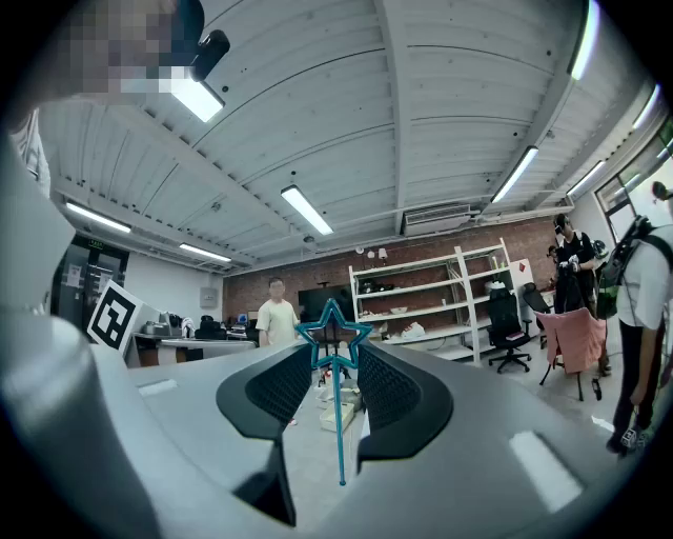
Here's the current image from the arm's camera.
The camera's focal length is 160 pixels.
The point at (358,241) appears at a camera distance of 3.586 m.
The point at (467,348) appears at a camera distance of 2.072 m.
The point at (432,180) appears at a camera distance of 1.971 m.
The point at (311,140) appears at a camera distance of 1.337 m.
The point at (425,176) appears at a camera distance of 1.891 m.
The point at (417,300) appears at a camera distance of 2.894 m.
